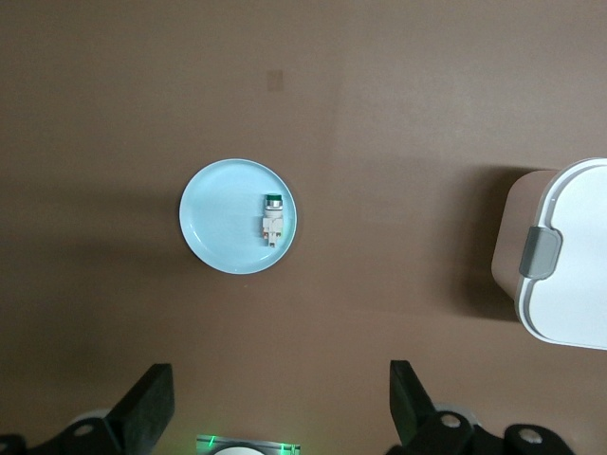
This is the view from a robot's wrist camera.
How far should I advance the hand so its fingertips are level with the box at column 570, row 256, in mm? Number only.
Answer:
281
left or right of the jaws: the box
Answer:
right
